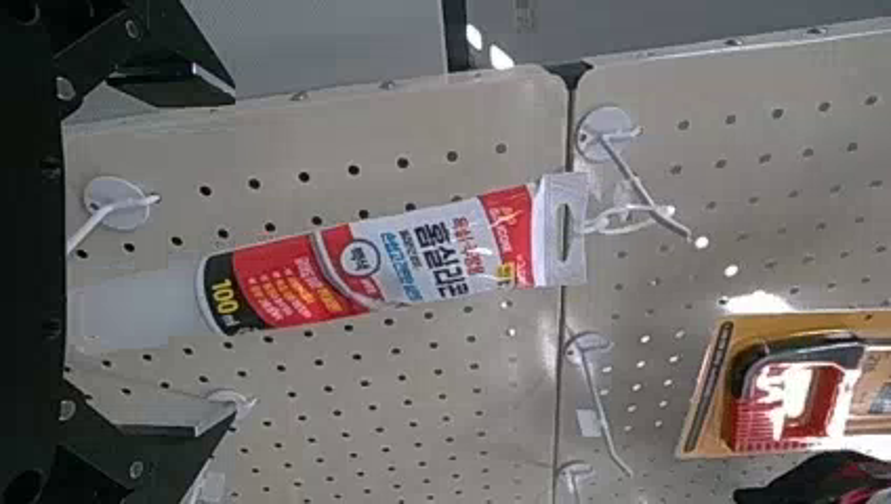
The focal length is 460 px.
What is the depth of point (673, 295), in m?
0.341
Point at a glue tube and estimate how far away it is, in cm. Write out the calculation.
Pixel: (473, 246)
Edge pixels: (388, 216), (402, 305)
Apparent span = sqrt((402 - 388)**2 + (305 - 216)**2) = 90 px
Actual span ~ 3.8 cm
Distance = focal length * actual span / apparent span = 460 * 3.8 / 90 = 19.4 cm
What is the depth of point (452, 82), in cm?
24.9
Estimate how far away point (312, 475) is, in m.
0.411
